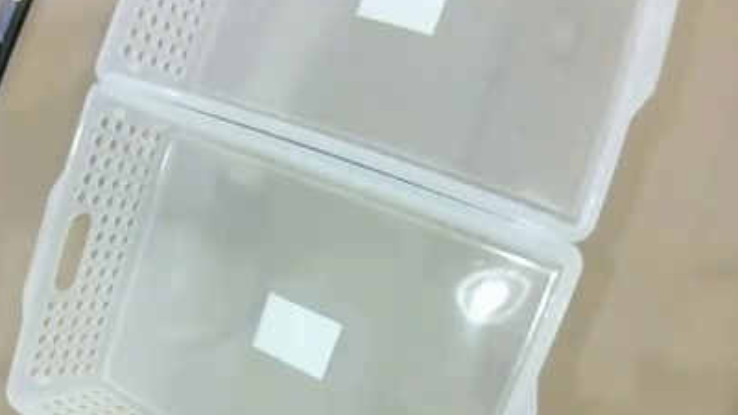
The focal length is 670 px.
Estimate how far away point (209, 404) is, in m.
0.409
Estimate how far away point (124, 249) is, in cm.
42.2
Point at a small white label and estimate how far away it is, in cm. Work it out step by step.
Position in the image: (294, 332)
Endpoints: (284, 361), (308, 309)
Size in the image = sqrt((308 - 284)^2 + (361 - 309)^2) = 57 px
True size: about 3.4 cm
Depth = focal length * true size / size in the image = 670 * 3.4 / 57 = 40.0 cm
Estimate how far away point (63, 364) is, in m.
0.419
